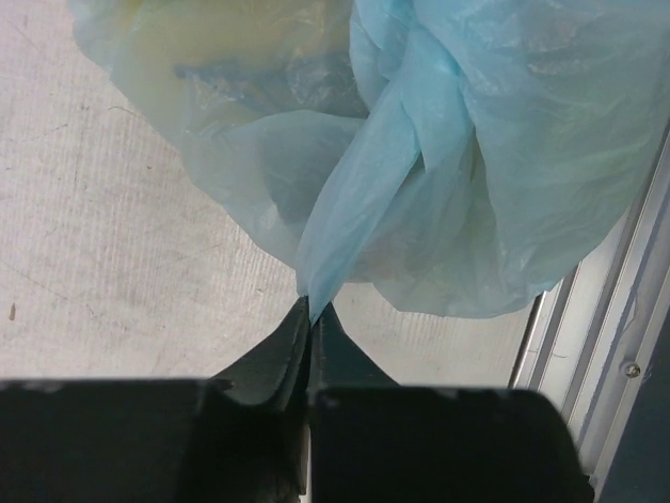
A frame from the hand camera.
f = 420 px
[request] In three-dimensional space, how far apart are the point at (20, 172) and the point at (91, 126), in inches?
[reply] 2.2 in
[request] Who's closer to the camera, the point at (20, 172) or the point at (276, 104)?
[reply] the point at (276, 104)
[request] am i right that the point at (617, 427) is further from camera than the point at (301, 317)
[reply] yes
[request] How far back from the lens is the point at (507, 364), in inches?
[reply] 11.4 in
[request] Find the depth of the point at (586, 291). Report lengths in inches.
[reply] 11.2 in
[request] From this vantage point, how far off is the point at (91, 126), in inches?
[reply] 10.4 in
